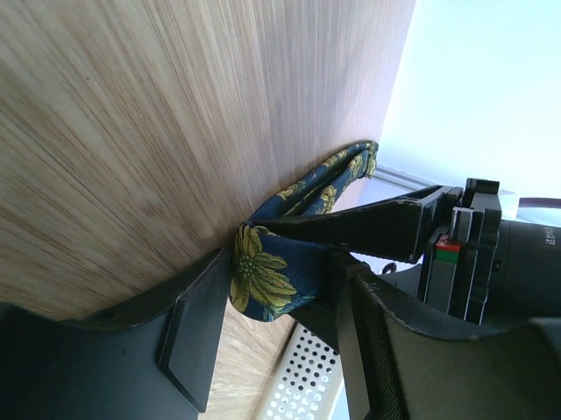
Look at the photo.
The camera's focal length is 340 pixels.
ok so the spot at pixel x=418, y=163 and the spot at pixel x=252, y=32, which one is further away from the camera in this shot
The spot at pixel x=418, y=163 is deeper.

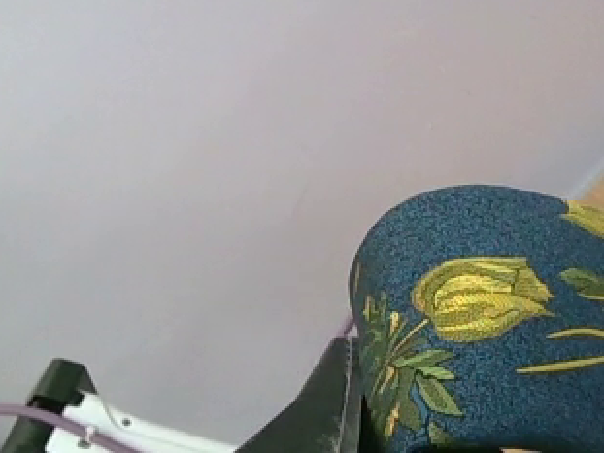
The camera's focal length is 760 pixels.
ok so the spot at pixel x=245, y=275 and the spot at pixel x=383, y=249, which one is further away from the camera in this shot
The spot at pixel x=245, y=275 is deeper.

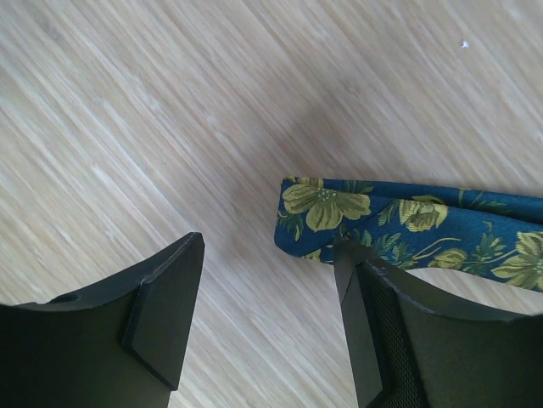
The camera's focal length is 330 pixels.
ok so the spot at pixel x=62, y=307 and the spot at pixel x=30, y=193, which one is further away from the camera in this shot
The spot at pixel x=30, y=193 is deeper.

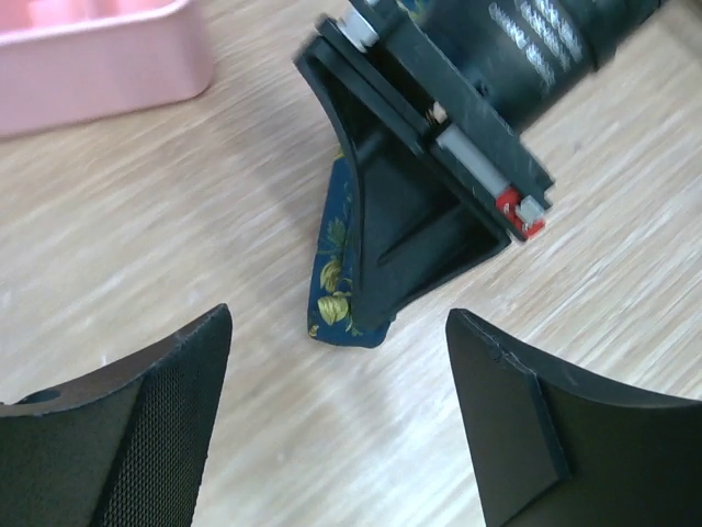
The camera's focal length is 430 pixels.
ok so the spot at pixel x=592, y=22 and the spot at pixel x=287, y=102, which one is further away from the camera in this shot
The spot at pixel x=287, y=102 is deeper.

